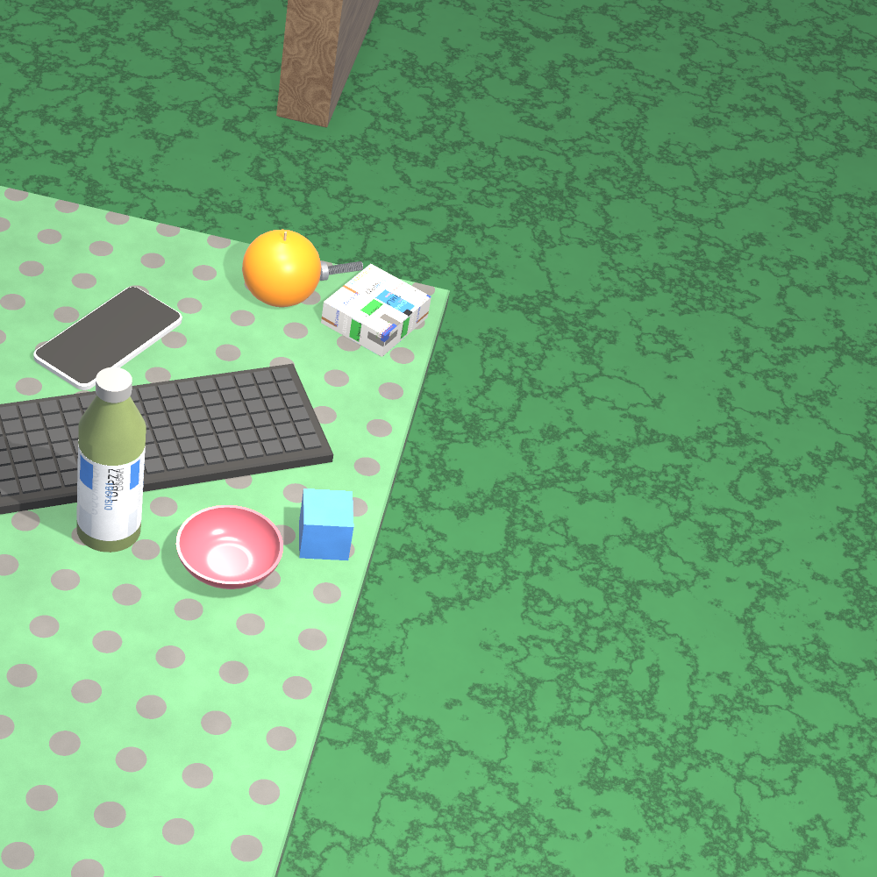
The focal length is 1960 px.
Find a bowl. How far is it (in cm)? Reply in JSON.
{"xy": [229, 546], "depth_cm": 175.8}
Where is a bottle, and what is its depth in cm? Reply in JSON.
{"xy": [110, 466], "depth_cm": 166.3}
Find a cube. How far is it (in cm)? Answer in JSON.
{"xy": [325, 524], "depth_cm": 173.8}
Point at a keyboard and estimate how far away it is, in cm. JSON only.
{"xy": [178, 435], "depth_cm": 183.1}
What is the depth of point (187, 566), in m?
1.704
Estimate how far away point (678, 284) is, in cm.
337.6
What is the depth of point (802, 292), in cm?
341.0
